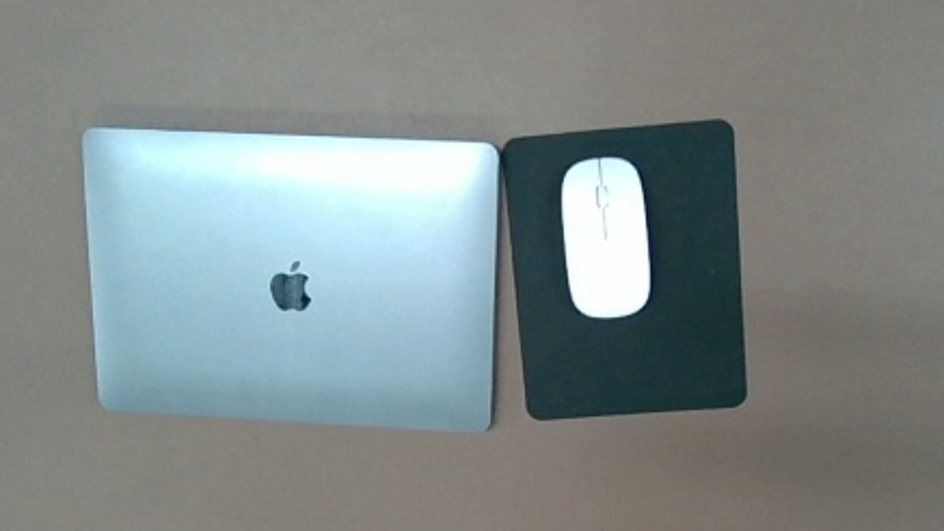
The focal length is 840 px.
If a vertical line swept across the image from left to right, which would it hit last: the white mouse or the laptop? the white mouse
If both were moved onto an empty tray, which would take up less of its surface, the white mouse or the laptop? the white mouse
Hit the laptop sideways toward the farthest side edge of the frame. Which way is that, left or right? right
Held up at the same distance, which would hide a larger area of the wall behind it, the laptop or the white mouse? the laptop
